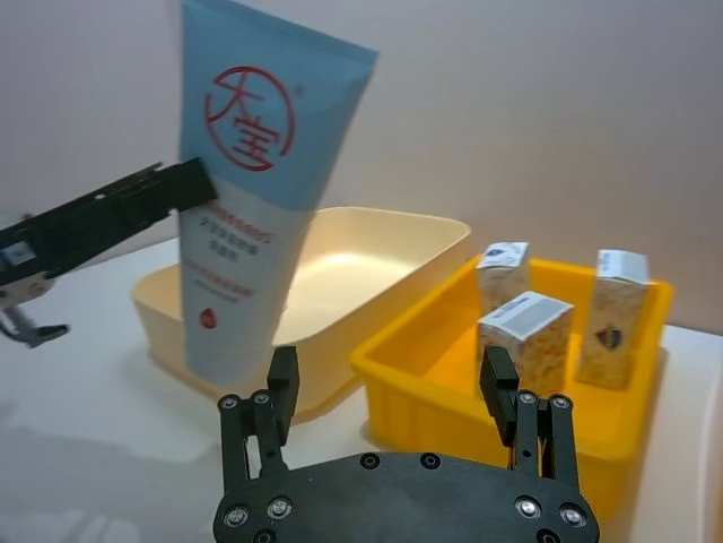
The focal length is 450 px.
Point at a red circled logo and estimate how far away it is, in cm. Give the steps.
Location: (252, 138)
Endpoints: (249, 66), (249, 169)
Span in the image = 169 - 66 = 103 px
Physical span: about 3.8 cm
Distance = focal length * physical span / span in the image = 450 * 3.8 / 103 = 16.6 cm
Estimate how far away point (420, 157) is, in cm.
57.1
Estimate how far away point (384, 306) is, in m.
0.400
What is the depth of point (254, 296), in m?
0.210
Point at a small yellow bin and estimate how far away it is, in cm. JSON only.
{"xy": [425, 421], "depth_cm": 29.0}
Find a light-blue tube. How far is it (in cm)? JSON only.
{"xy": [275, 87], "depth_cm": 16.2}
